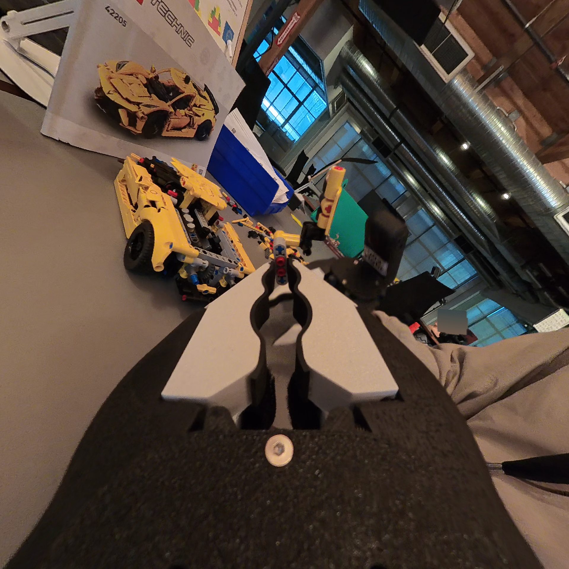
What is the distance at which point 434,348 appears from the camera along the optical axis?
453mm

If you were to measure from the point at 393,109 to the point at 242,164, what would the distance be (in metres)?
5.429

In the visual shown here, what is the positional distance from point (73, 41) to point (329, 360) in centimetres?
34.0

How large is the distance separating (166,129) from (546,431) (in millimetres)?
606

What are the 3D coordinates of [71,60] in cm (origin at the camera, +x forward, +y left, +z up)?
(21.8, 19.5, 20.4)

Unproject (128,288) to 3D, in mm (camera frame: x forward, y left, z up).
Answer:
(199, 130, -3)

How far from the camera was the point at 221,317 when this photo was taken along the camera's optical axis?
90mm

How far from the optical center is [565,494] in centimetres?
21.6

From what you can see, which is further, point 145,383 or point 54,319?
point 54,319

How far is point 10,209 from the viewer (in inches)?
6.67

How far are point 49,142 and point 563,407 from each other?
2.024ft

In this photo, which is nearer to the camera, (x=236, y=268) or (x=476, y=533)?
(x=476, y=533)

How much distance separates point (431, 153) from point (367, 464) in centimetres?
568.5

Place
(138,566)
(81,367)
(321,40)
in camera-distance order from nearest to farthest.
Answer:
(138,566), (81,367), (321,40)

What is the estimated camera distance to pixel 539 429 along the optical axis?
264 millimetres

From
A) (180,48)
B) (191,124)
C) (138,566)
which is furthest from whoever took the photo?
(191,124)

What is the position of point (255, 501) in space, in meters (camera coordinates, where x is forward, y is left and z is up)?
(0.043, 0.005, -0.039)

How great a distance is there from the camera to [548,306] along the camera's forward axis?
15.004 ft

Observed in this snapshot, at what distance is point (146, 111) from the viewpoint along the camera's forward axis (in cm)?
30.6

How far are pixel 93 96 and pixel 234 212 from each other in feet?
0.946

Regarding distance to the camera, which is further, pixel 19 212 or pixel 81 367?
pixel 19 212

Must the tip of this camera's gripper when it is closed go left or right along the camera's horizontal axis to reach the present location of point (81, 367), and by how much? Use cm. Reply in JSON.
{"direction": "left", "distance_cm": 11.9}

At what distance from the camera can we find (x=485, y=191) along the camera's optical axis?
4.224 m

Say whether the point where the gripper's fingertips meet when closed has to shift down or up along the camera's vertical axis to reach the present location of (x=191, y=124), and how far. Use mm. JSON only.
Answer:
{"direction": "up", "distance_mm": 245}

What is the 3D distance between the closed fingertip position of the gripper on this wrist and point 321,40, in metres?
6.164

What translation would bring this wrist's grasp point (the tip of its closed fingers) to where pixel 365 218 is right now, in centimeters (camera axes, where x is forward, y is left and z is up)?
(127.1, -48.2, 38.1)

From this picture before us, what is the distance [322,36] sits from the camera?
171.37 inches
